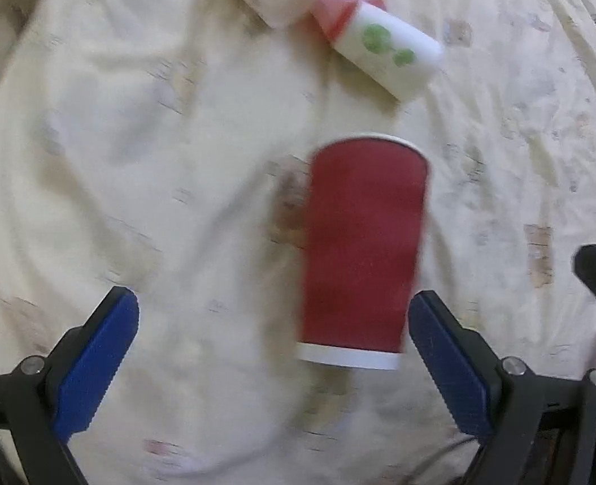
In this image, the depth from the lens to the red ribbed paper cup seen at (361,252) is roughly 7 in.
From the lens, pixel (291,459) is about 8 in away.
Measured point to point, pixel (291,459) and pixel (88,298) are 7 in apart.
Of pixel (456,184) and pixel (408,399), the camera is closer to pixel (408,399).
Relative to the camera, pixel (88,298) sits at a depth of 7 in.
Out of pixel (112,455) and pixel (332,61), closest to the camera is pixel (112,455).
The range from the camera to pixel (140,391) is 7 in.
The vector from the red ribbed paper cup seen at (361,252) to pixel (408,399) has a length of 6 in.
